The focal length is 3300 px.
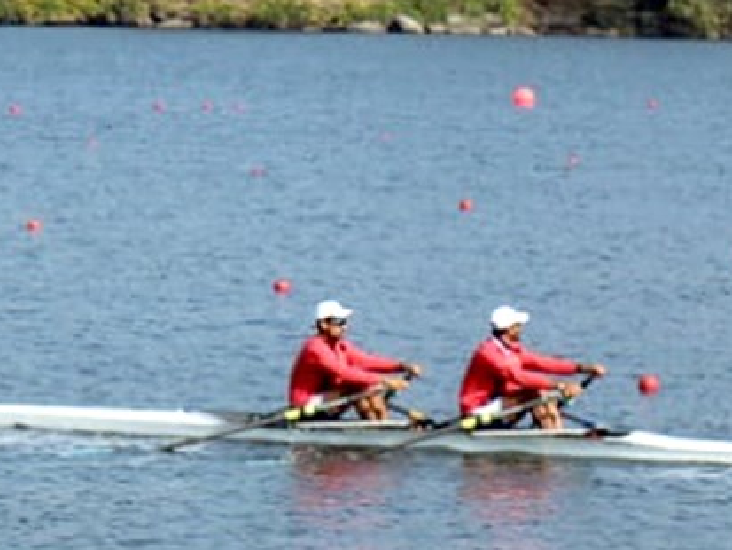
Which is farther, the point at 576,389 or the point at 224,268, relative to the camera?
the point at 224,268

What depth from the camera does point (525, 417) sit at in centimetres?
3885

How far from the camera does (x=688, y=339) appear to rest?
4840cm

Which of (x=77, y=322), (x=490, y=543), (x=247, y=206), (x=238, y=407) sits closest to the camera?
(x=490, y=543)

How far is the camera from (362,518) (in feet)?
111

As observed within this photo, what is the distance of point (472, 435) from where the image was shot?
36559 millimetres

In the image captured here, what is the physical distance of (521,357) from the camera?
36.7 m

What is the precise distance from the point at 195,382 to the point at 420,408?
3.75 metres

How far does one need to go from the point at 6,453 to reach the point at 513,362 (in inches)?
227

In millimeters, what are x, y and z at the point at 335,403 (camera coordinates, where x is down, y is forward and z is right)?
(1433, 36873, -336)

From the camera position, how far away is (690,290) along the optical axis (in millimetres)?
54393

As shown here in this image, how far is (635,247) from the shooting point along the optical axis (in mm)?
60828

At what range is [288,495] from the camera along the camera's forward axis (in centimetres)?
3513

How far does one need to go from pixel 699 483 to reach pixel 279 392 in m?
8.63

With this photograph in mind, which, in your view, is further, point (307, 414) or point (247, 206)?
point (247, 206)

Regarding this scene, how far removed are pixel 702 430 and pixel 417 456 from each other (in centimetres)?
505

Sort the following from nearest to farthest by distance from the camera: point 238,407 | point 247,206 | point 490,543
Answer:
point 490,543 → point 238,407 → point 247,206

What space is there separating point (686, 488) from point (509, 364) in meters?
2.46

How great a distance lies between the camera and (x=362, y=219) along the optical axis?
64445 mm

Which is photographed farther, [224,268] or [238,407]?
[224,268]

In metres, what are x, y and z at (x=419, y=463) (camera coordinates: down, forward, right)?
(2.09, 36.52, 0.59)

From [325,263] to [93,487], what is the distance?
21.7 meters

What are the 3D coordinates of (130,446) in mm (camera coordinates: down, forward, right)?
(1936, 37524, -2666)
